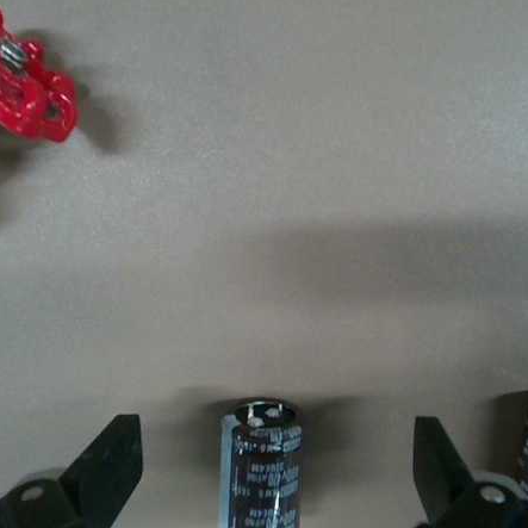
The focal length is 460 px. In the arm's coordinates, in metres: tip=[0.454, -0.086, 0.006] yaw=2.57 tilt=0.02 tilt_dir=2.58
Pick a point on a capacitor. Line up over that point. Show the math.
Capacitor: pixel (261, 453)
Where the gripper would land: (277, 441)
Offset right in the picture ≈ -0.005 m
Offset up in the picture ≈ 0.002 m
Picture right, in the arm's axes = (cos(yaw), sin(yaw)) = (cos(2.57), sin(2.57)) = (-0.841, 0.541)
Picture up, in the arm's axes = (-sin(yaw), cos(yaw)) = (-0.541, -0.841)
Move = offset right × picture right + offset up × picture up = -0.005 × (-0.841, 0.541) + 0.002 × (-0.541, -0.841) = (0.003, -0.004) m
New position = tip + move = (0.454, -0.086) + (0.003, -0.004) = (0.457, -0.090) m
Distance to move = √(0.003² + (-0.004)²) = 0.005 m
Lined up before moving (within 0.02 m)? 0.005 < 0.02, so yes
